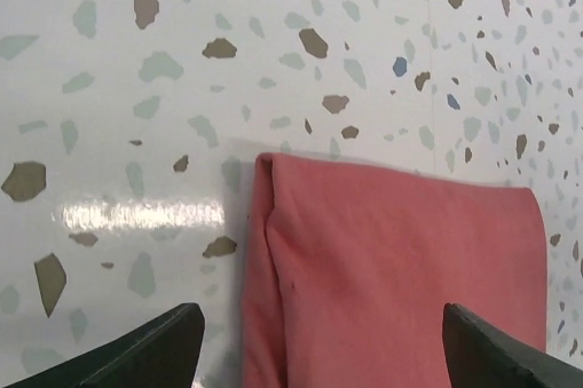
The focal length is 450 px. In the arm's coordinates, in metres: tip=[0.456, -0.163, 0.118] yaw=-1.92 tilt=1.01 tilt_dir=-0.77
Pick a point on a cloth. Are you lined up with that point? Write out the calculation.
Cloth: at (362, 251)
Spot straight below the gripper: (216, 291)
Offset right in the picture ~ 0.071 m
Offset up in the picture ~ 0.022 m
Picture right, in the arm's axes = (cos(yaw), sin(yaw)) = (cos(-1.92), sin(-1.92)) = (-0.342, -0.940)
Picture up, in the arm's axes = (-sin(yaw), cos(yaw)) = (0.940, -0.342)
Move = offset right * picture right + offset up * picture up = 0.071 * (-0.342, -0.940) + 0.022 * (0.940, -0.342) = (-0.004, -0.074) m
New position = tip + move = (0.456, -0.163) + (-0.004, -0.074) = (0.452, -0.237) m
Distance to move = sqrt((-0.004)**2 + (-0.074)**2) = 0.074 m
Lined up (within 0.02 m)? 0.074 >= 0.02, so no
